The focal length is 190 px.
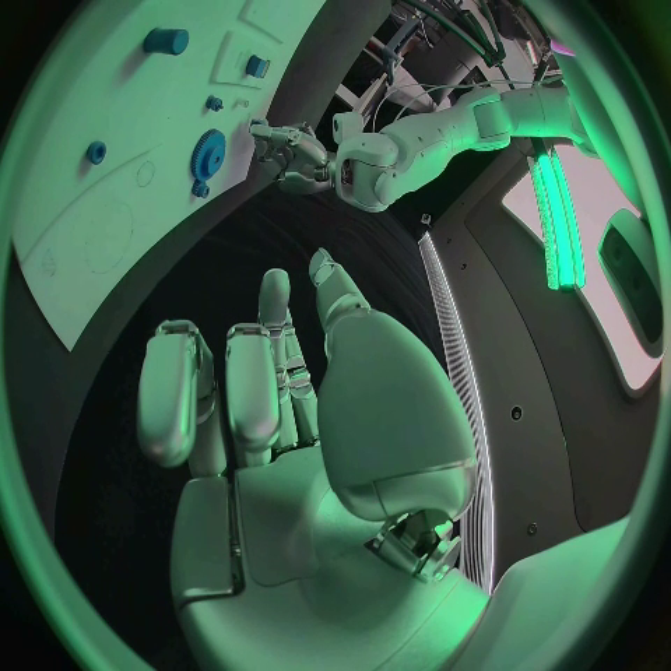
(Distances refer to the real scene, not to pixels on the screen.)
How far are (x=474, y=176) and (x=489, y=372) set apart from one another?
2.464 m

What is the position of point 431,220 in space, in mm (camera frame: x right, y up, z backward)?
(1620, 1486, -2558)

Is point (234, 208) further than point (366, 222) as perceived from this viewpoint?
No

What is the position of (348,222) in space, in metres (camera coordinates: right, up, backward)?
(0.158, 0.758, -1.470)

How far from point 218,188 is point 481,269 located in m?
2.154

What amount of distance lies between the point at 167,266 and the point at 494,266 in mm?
2208

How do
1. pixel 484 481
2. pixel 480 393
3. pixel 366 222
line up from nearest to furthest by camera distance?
pixel 484 481, pixel 480 393, pixel 366 222

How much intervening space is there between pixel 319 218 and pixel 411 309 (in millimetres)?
913

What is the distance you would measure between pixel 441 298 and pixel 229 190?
2122 millimetres

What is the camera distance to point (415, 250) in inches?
94.09

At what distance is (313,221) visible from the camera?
3.804 feet

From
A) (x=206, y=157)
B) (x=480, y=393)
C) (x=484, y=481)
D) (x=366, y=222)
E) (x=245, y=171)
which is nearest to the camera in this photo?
(x=206, y=157)

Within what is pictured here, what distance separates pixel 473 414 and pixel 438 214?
2.529m

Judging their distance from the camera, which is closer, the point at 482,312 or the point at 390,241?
the point at 482,312

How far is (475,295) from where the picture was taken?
4.859 feet

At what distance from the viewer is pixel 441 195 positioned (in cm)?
228.8

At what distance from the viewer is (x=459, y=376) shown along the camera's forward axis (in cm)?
131.8

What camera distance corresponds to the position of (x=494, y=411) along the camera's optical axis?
98.0cm

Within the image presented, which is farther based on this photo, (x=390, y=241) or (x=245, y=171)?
(x=390, y=241)

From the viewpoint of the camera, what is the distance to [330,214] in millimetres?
1342

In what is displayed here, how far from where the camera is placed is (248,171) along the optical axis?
32.9cm

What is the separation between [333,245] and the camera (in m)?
1.167

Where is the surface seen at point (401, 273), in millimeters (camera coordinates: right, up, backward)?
(678, 474, -1669)
